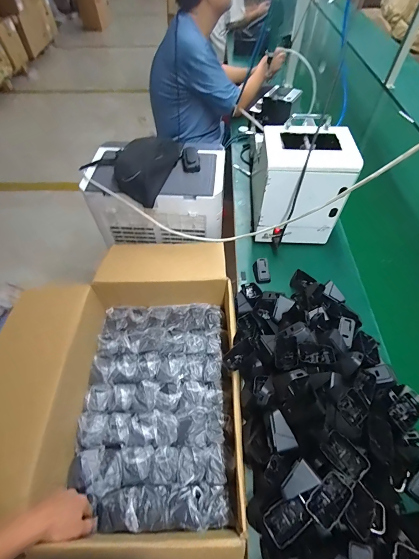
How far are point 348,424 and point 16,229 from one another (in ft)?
6.949

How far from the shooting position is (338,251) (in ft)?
2.875

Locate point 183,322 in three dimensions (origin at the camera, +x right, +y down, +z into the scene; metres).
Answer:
(-0.076, 0.125, 0.836)

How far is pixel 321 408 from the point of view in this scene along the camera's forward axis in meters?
0.498

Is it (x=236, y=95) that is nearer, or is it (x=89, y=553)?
(x=89, y=553)

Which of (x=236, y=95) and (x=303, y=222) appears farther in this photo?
(x=236, y=95)

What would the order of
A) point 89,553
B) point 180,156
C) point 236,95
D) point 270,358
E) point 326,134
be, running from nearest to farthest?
point 89,553, point 270,358, point 326,134, point 180,156, point 236,95

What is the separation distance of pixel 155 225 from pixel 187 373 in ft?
1.633

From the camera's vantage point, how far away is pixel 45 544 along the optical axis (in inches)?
16.79

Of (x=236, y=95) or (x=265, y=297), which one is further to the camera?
(x=236, y=95)

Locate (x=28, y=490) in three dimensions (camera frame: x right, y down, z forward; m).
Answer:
(-0.322, 0.373, 0.505)

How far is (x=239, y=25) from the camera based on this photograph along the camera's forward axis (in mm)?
1981

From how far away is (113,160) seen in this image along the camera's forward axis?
917mm

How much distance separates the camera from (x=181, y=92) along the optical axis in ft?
4.265

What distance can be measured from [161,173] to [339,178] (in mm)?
492

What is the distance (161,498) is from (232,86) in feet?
4.903

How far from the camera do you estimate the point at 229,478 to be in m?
0.604

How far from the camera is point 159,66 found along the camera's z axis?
1.321 meters

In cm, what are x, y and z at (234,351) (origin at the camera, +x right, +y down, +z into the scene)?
(5.6, 15.9, 62.6)

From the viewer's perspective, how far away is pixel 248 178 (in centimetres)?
114.3

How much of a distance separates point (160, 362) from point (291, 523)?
43.6 centimetres

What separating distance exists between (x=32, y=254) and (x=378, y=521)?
2.069 meters

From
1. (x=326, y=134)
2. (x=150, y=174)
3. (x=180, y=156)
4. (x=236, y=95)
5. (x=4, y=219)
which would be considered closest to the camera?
(x=326, y=134)
